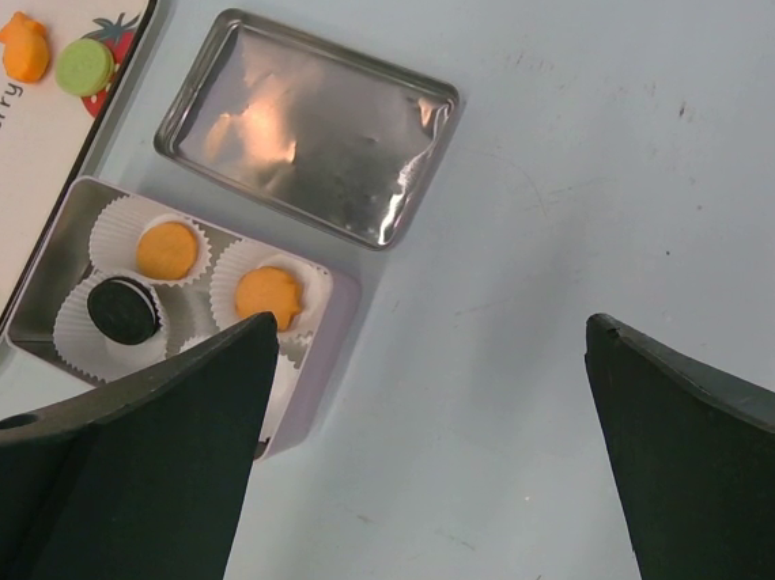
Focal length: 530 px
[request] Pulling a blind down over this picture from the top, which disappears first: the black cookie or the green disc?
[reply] the green disc
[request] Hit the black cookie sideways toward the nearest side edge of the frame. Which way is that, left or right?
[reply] left
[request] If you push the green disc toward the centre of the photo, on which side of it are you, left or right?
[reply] left
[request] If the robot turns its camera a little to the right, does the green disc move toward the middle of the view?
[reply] no
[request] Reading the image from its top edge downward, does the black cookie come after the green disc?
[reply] yes
